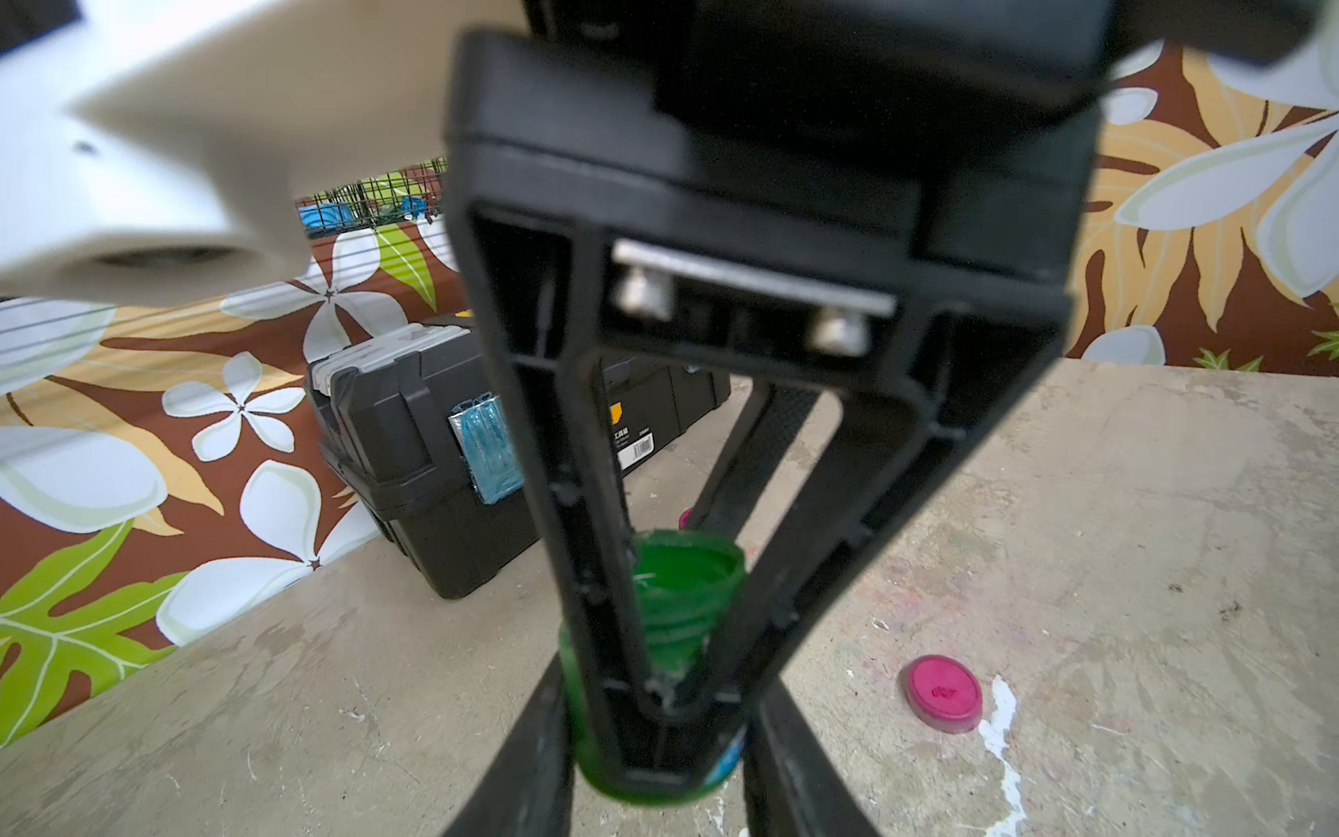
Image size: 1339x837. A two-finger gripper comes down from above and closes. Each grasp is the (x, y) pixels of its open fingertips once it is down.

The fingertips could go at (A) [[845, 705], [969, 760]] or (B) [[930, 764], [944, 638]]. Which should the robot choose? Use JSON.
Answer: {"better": "B", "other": "misses"}

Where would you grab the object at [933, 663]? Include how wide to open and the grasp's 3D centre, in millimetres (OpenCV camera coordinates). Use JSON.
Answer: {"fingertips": [[886, 678], [1011, 718]], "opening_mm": 55, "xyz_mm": [144, 137, 241]}

